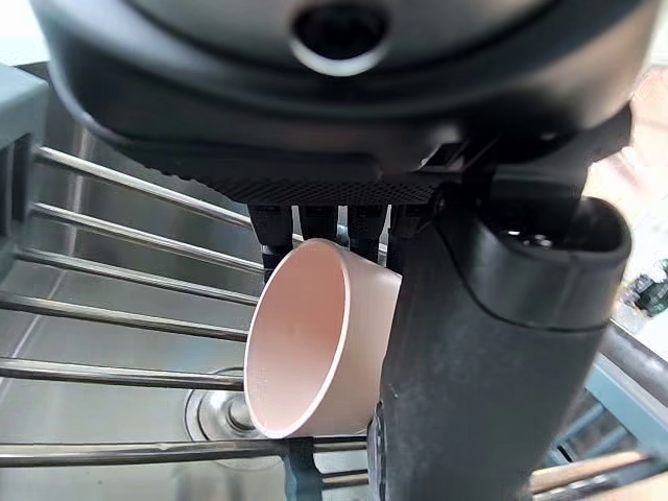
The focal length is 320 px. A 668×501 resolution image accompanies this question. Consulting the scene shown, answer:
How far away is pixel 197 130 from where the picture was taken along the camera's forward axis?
53 mm

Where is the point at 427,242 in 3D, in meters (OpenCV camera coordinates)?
(0.015, -0.004, 0.063)

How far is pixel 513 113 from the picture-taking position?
4.7cm

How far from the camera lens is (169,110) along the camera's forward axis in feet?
0.164

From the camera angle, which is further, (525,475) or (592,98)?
(525,475)

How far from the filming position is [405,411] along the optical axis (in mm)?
71

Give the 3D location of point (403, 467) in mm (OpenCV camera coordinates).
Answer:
(13, 49, 76)

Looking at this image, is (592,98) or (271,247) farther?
(271,247)

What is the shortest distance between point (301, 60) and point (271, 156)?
0.019 metres

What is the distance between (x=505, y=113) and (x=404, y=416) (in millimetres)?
63

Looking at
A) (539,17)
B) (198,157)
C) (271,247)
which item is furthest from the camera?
(271,247)

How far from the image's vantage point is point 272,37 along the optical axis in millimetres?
41

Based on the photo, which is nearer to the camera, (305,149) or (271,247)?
(305,149)

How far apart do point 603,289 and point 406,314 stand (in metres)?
0.034

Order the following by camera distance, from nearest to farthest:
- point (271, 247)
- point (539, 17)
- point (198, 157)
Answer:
point (539, 17) < point (198, 157) < point (271, 247)

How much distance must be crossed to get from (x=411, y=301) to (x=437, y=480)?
43 mm

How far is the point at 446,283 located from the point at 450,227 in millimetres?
10

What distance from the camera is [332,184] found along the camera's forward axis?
3.32 inches

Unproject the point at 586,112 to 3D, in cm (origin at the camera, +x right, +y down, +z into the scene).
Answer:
(3.6, -2.3, 4.8)

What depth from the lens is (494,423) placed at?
0.200 ft

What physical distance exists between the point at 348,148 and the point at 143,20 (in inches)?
1.27

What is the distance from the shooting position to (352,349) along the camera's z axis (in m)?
0.098

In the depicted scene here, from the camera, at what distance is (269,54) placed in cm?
4.3
